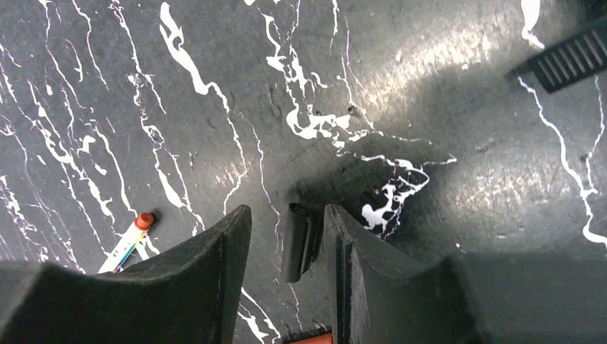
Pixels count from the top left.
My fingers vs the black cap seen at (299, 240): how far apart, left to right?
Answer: 0.006 meters right
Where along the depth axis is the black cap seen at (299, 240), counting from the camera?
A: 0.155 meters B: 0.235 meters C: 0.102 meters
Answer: A
